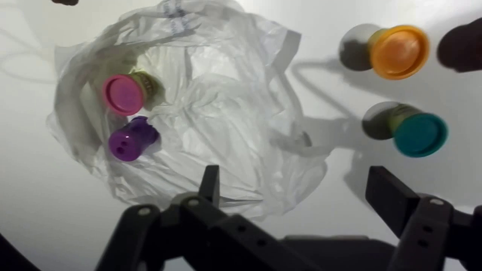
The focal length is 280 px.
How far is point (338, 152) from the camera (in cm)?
38.0
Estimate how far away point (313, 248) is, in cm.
9.1
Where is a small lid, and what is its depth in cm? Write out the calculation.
Position in the image: (399, 55)
Opposite edges: (399, 25), (399, 78)
Span in pixels = 78 - 25 = 53 px
Actual span: about 5.0 cm
Depth = focal length * actual span / span in pixels = 280 * 5.0 / 53 = 26.4 cm
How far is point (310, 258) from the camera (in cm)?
8.6
